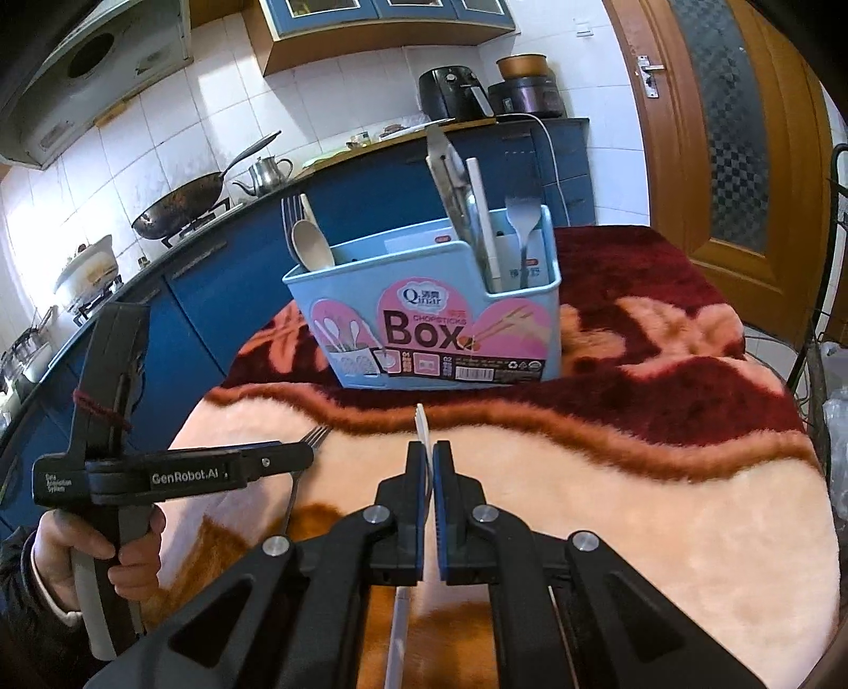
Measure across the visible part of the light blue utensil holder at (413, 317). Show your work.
Actual size ≈ 12.4 cm
Opposite edges: (415, 224), (435, 389)
Apparent size = sqrt((435 - 415)^2 + (389 - 224)^2) = 166 px
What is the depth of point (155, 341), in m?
0.58
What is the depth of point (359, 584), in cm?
5.6
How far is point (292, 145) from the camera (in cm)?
94.5
